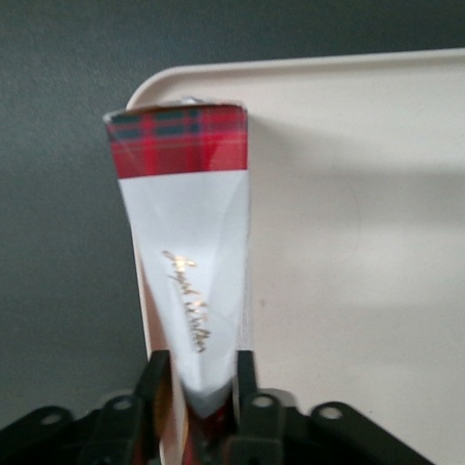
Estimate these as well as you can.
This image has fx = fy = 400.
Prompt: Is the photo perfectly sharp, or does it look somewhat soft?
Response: The photo looks somewhat soft and slightly grainy.

Prompt: Is it an upward or downward move in the gripper's image to point at the red cookie box @ (x=191, y=238)?
Response: Up

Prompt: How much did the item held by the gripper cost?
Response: Can't tell from the photo.

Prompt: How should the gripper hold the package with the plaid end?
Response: Gently, without crushing it.

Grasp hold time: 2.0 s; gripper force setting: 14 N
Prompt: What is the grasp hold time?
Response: The grasp hold time is 2.0 s.

